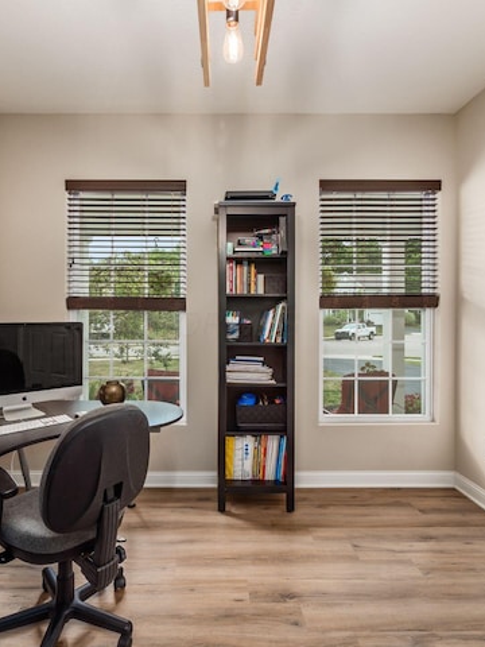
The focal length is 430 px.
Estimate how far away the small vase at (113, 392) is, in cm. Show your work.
Edge pixels: (97, 392), (126, 392)
Actual span ≈ 19.3 cm
Apparent span = 126 - 97 = 29 px
Distance from the camera = focal length * actual span / apparent span = 430 * 19.3 / 29 = 286.2 cm
